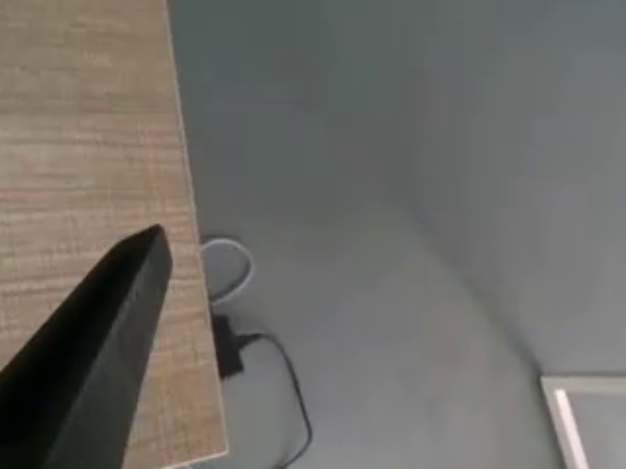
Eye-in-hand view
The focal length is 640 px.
From where the picture was taken, the surface at (283,199) is about 1.17 m away.
Of the surface at (591,26) and the surface at (434,301), the lower depth value goes to the surface at (434,301).
The surface at (263,154) appears at a camera distance of 1.17 m.
The surface at (471,218) appears at a camera distance of 1.37 m.
The surface at (279,224) sits 1.15 m from the camera.
The z-distance from the camera to the surface at (479,411) is 1.30 m.
Taking depth into account, the surface at (471,218) and the surface at (279,224) are 0.46 m apart.
